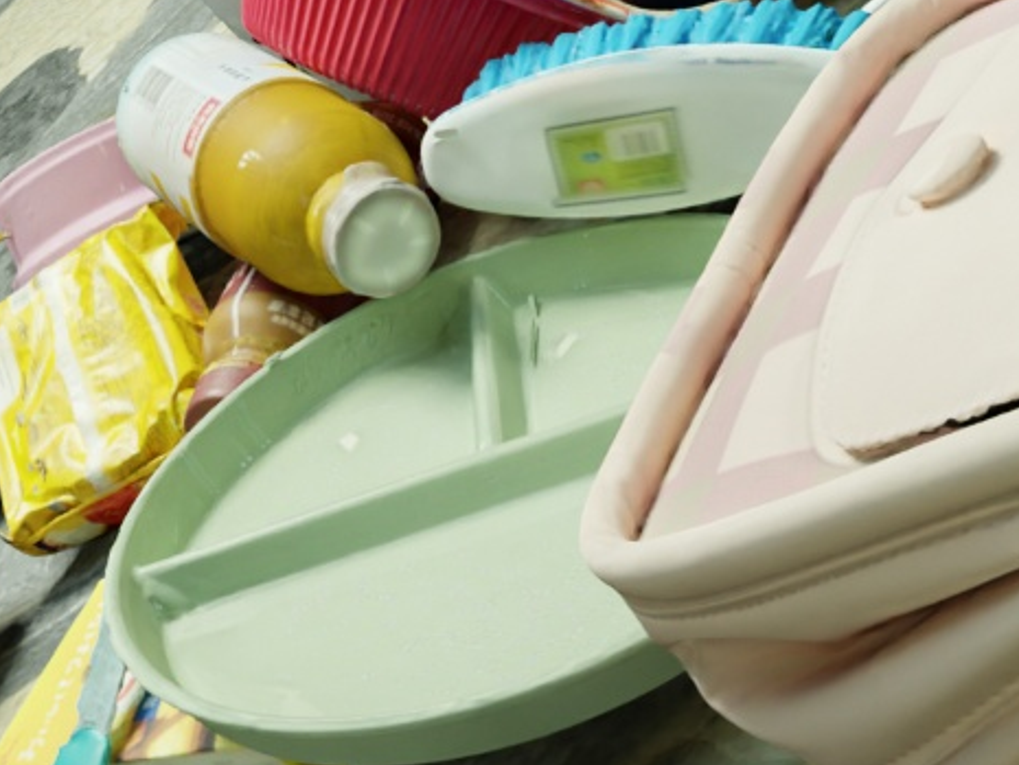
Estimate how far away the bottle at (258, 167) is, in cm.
70.3
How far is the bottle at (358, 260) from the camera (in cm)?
76.3
